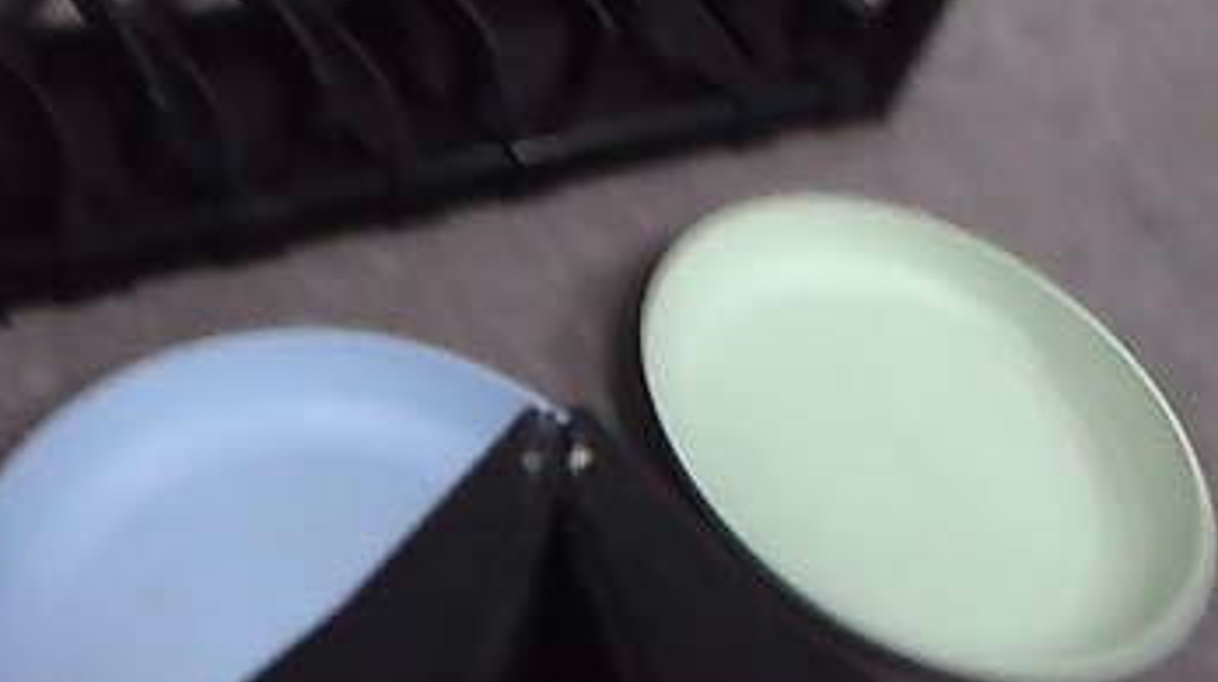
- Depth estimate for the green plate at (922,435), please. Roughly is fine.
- 0.55 metres
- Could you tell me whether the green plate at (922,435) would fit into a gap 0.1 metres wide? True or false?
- false
